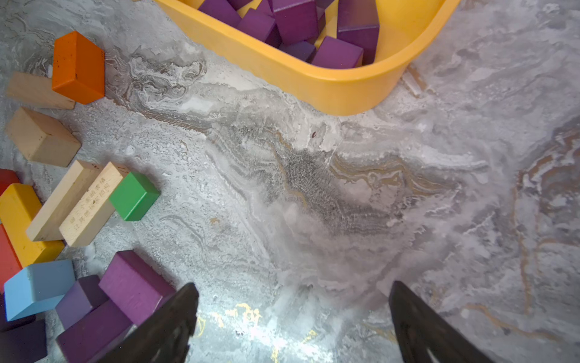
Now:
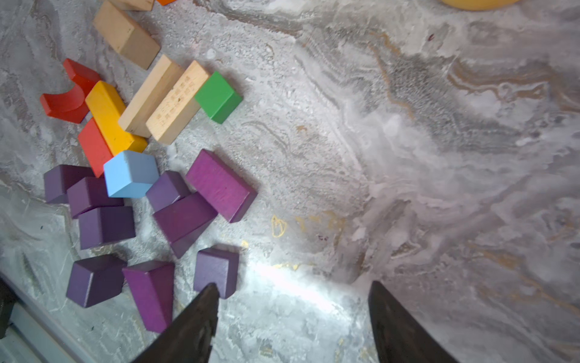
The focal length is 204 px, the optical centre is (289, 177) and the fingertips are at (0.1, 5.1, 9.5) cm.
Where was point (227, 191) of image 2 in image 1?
[141, 297]
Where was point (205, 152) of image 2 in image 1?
[119, 256]
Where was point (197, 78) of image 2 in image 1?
[112, 179]
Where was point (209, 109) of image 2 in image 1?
[123, 211]
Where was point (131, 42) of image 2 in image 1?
[43, 148]
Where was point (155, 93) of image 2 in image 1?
[68, 197]
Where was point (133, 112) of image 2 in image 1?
[43, 219]
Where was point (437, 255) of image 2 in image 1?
[340, 338]
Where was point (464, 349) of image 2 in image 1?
out of view
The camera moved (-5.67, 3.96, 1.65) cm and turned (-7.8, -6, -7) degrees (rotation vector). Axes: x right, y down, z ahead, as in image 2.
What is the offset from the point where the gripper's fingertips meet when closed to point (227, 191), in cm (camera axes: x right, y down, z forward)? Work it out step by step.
In image 1: (141, 297)
Lens distortion: small
Without the rotation = (141, 297) rotated by (7.8, 6, 7) degrees = (169, 241)
Shift in x = 169 − 227 = -58 px
Pixels from centre = 169 − 289 = -120 px
Depth = (focal length × move right − pixels from centre × move ahead) ÷ shift = (204 × (-5.67) − (-120) × 1.65) ÷ (-58) = (-1156.68 − (-198)) ÷ (-58) = -958.68 ÷ (-58) = 16.5 cm
Right of the camera = (x − centre x) × depth ÷ focal length = (227 − 289) × 16.5 ÷ 204 = -5.0 cm
Down from the camera = (y − centre y) × depth ÷ focal length = (191 − 177) × 16.5 ÷ 204 = 1.1 cm
From the fingertips = (right, down, depth) − fingertips = (-5.0, 1.1, 16.5) − (0.1, 5.1, 9.5) = (-5.1, -4.0, 7.0) cm
If I closed now, would that point be between the fingertips? no
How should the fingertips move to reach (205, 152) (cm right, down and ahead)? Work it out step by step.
In image 1: (119, 256)
Lens distortion: small
Without the rotation = (119, 256) rotated by (7.8, 6, 7) degrees = (152, 203)
Shift in x = 152 − 205 = -53 px
Pixels from centre = 152 − 289 = -137 px
Depth = (focal length × move right − pixels from centre × move ahead) ÷ shift = (204 × (-5.67) − (-137) × 1.65) ÷ (-53) = (-1156.68 − (-226.05)) ÷ (-53) = -930.63 ÷ (-53) = 17.6 cm
Right of the camera ≈ -7.3 cm
Down from the camera ≈ -2.0 cm
From the fingertips = (right, down, depth) − fingertips = (-7.3, -2.0, 17.6) − (0.1, 5.1, 9.5) = (-7.4, -7.1, 8.1) cm
If I closed now, would that point be between the fingertips? no
